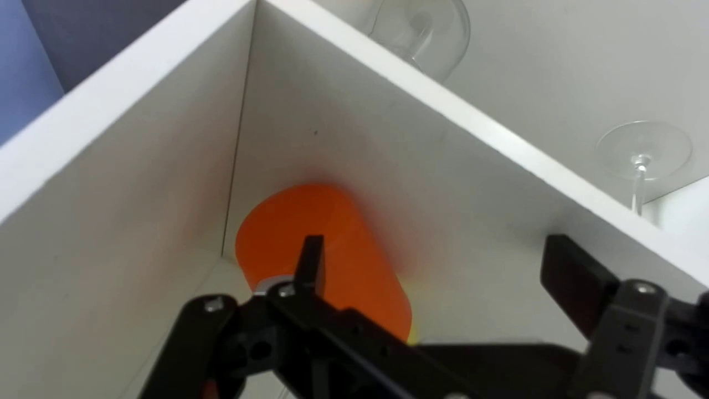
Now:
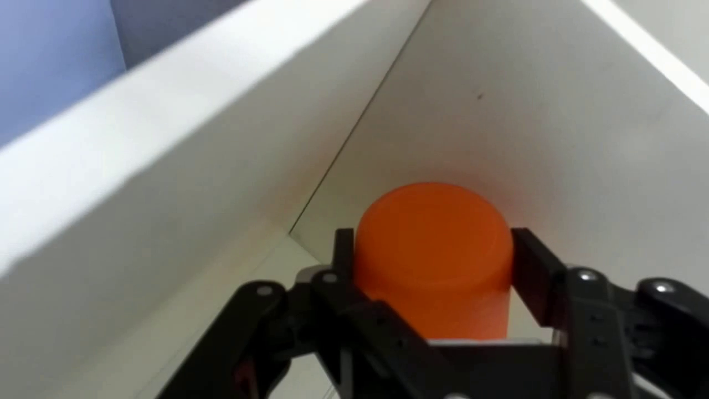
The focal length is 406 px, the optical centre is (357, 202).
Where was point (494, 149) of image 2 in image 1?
[345, 172]
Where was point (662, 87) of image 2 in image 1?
[435, 119]
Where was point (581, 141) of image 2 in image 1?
[401, 162]
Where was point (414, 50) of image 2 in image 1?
[252, 98]
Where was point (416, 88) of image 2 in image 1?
[267, 128]
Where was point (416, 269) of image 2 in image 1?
hidden
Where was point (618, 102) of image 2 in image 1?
[412, 131]
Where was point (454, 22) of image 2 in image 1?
[272, 76]
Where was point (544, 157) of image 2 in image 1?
[382, 176]
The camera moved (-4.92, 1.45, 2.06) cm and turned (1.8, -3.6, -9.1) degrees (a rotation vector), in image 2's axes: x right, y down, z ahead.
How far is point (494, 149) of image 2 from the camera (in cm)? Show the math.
In image 1: (345, 172)
Lens distortion: small
Corrected for the turn = (345, 172) rotated by (-1.8, 3.6, 9.1) degrees = (374, 185)
Parallax in x = 374 − 494 = -120 px
Pixels from centre = 374 − 357 = 17 px
Depth = (focal length × move right − pixels from centre × move ahead) ÷ parallax = (406 × (-4.92) − 17 × 2.06) ÷ (-120) = (-1997.52 − 35.02) ÷ (-120) = -2032.54 ÷ (-120) = 16.9 cm
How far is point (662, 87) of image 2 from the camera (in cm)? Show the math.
In image 1: (435, 119)
Lens distortion: small
Corrected for the turn = (435, 119) rotated by (-1.8, 3.6, 9.1) degrees = (473, 147)
Parallax in x = 473 − 662 = -189 px
Pixels from centre = 473 − 357 = 116 px
Depth = (focal length × move right − pixels from centre × move ahead) ÷ parallax = (406 × (-4.92) − 116 × 2.06) ÷ (-189) = (-1997.52 − 238.96) ÷ (-189) = -2236.48 ÷ (-189) = 11.8 cm
